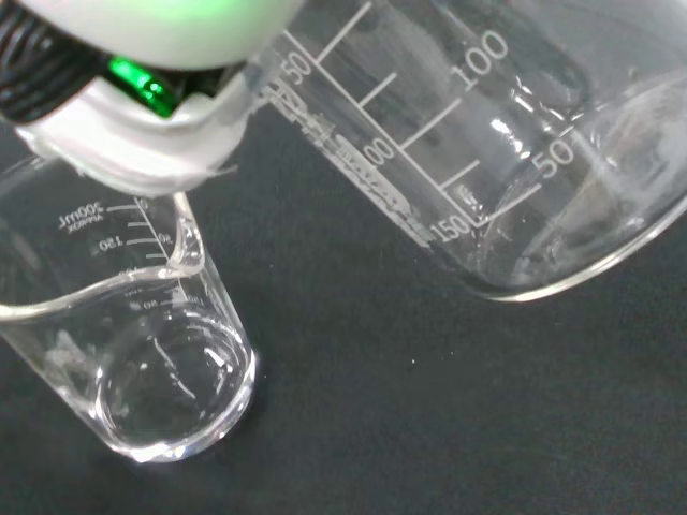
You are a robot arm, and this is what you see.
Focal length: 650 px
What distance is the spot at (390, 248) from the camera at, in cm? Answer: 29.6 centimeters
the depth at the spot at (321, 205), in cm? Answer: 32.0 centimeters
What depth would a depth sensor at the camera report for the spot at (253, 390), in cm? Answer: 25.5 centimeters
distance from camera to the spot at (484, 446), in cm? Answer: 23.0 centimeters
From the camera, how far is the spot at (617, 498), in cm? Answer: 21.3 centimeters
